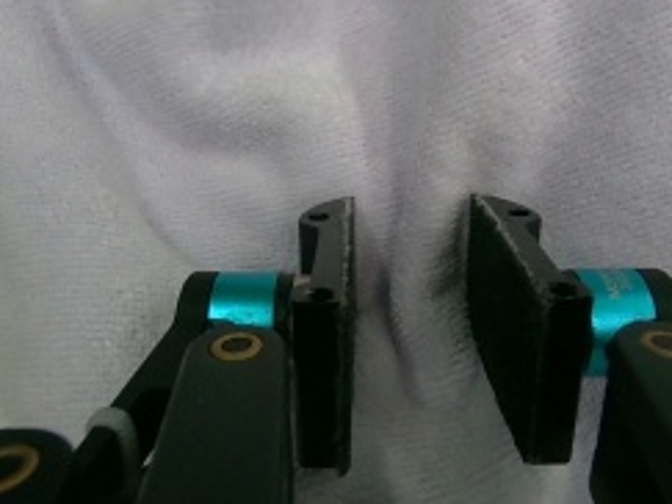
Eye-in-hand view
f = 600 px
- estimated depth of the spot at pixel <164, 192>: 4.0 in.
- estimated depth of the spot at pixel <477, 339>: 3.5 in.
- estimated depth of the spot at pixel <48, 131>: 4.1 in.
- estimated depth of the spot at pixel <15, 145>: 4.0 in.
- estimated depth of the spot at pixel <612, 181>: 3.7 in.
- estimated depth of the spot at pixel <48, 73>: 4.3 in.
